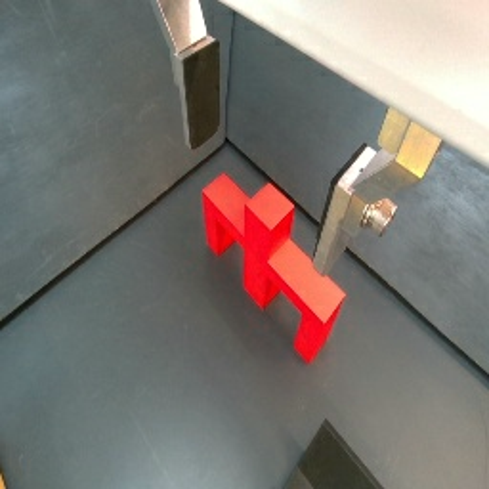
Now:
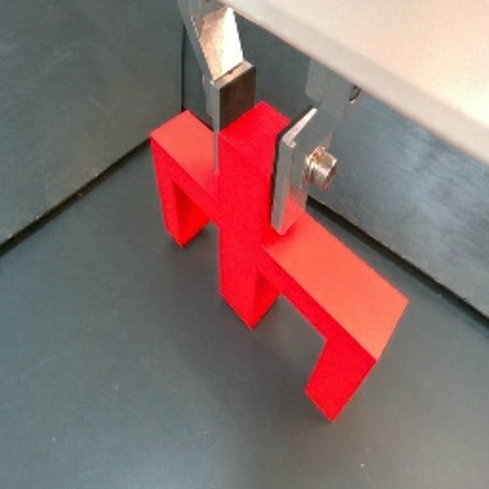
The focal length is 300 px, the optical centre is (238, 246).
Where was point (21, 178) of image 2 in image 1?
[124, 191]
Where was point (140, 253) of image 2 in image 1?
[197, 246]
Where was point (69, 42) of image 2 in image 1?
[154, 98]
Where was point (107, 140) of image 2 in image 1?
[175, 164]
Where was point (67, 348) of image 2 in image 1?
[156, 301]
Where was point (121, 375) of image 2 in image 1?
[188, 320]
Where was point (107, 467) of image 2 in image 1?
[182, 367]
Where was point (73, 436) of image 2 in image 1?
[163, 350]
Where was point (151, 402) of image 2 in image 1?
[206, 337]
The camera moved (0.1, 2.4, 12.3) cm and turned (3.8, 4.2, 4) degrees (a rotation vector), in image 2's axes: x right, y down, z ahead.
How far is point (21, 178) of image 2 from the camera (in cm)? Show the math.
In image 1: (124, 191)
Lens distortion: small, but non-square pixels can throw off triangulation
Depth ≈ 23.2 cm
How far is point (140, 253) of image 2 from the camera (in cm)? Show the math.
In image 1: (197, 246)
Lens distortion: small
Without the rotation = (197, 246) rotated by (-3.8, -4.2, -4) degrees = (175, 270)
Disparity in x = 175 - 140 = 35 px
Pixels from centre = 175 - 238 = -63 px
Depth = (focal length · move right - pixels from centre · move ahead) / disparity = (300 · 0.1 - (-63) · 12.3) / 35 = (30 - (-774.9)) / 35 = 804.9 / 35 = 23.0 cm
